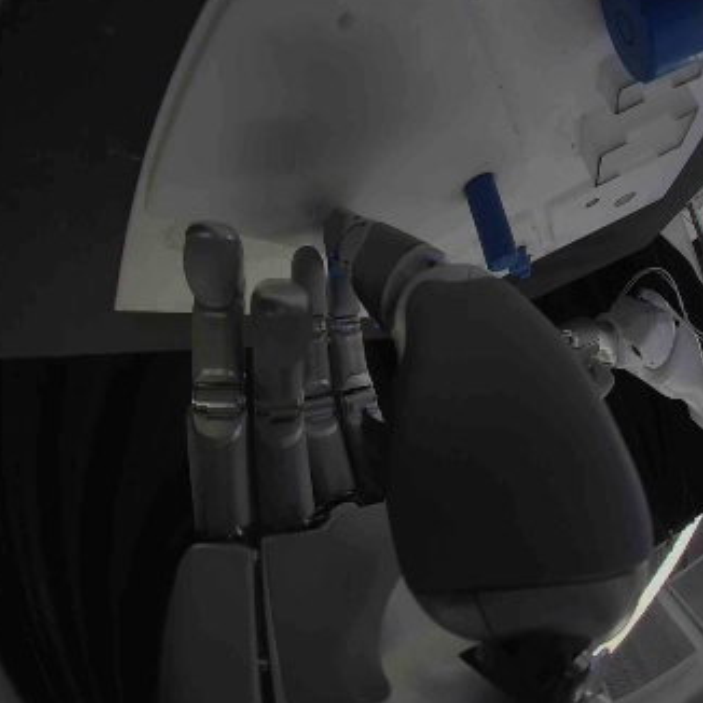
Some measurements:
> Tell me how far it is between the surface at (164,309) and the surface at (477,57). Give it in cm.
They're about 20.7 centimetres apart.
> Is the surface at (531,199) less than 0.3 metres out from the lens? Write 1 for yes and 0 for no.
1
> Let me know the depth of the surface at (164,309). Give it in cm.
Close to 18.0 centimetres.
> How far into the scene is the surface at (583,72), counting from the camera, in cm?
The surface at (583,72) sits about 7.0 centimetres away.
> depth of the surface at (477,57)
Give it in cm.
It's roughly 6.1 centimetres from the lens.
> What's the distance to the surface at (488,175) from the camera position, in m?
0.113 metres from the camera.
